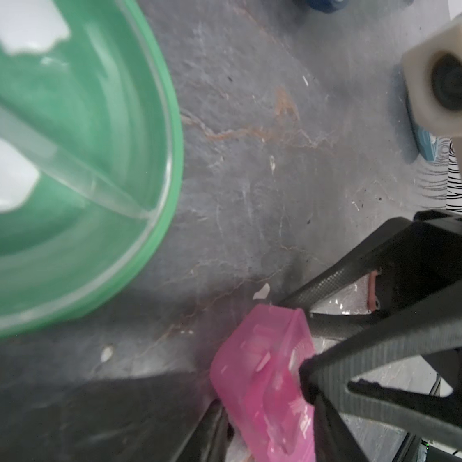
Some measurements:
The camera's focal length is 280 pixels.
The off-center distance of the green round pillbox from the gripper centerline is 4.8 cm left.
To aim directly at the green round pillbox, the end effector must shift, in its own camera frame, up.
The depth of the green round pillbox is 5.0 cm.
